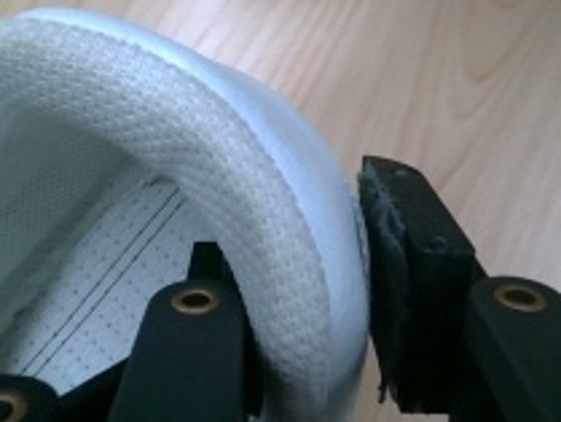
(1) Estimate the camera's range to the spot at (430, 310).
A: 345 millimeters B: 77 millimeters C: 209 millimeters D: 126 millimeters
Solution: B: 77 millimeters
(2) I want to know how far the spot at (318, 388) is from the spot at (36, 337).
A: 79 millimeters B: 164 millimeters C: 38 millimeters D: 339 millimeters
Solution: A: 79 millimeters
(3) So how far away from us is the spot at (318, 388) in this picture?
A: 53 millimeters B: 77 millimeters C: 37 millimeters
Solution: B: 77 millimeters
(4) Work out how much farther the spot at (503, 192) lies from the camera than the spot at (30, 326) does.
A: 26 millimeters B: 56 millimeters C: 123 millimeters
Solution: B: 56 millimeters
(5) camera to the spot at (36, 337) distance pls
A: 491 millimeters B: 128 millimeters C: 251 millimeters D: 66 millimeters
Solution: B: 128 millimeters
